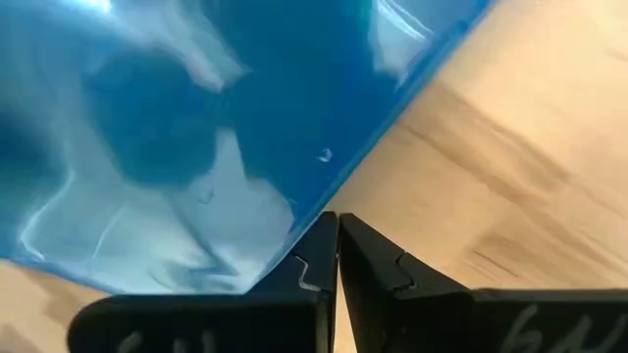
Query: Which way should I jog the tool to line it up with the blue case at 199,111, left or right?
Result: Left.
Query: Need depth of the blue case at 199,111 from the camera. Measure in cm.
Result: 10.6 centimetres.
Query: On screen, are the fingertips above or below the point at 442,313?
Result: Above.
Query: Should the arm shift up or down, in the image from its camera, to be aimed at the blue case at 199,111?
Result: Up.
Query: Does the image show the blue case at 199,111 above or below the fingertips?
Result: Above.
